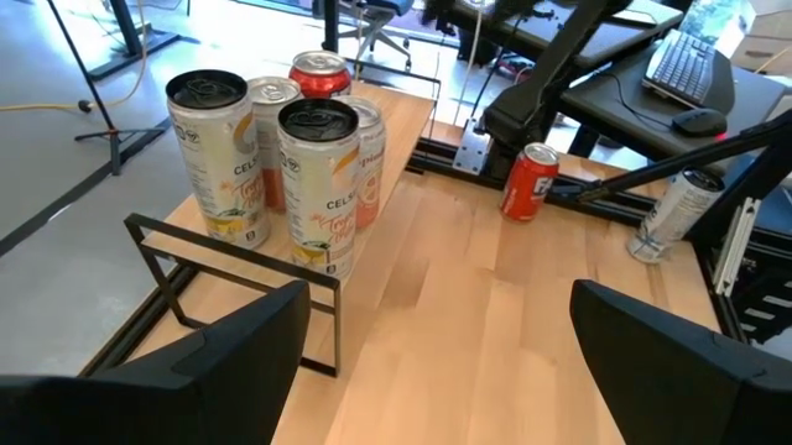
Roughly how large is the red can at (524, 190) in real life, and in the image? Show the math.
True span ≈ 12.6 cm
Edges: (511, 217), (547, 145)
Apparent span = √((547 - 511)² + (217 - 145)²) = 80 px
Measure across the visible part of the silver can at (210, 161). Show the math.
True span ≈ 5.2 cm
Edges: (186, 166), (256, 152)
Apparent span = √((256 - 186)² + (166 - 152)²) = 71 px
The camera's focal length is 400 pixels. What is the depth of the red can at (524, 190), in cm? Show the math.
Depth = focal length · true span / apparent span = 400 · 12.6 / 80 = 63.0 cm
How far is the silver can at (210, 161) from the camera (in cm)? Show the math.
Depth = focal length · true span / apparent span = 400 · 5.2 / 71 = 29.3 cm
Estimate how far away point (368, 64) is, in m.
2.697
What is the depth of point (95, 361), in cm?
42.0
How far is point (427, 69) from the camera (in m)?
3.010
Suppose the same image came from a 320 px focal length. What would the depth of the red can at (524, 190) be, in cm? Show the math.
Depth = focal length · true span / apparent span = 320 · 12.6 / 80 = 50.4 cm
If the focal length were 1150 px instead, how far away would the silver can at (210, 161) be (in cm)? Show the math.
Depth = focal length · true span / apparent span = 1150 · 5.2 / 71 = 84.2 cm
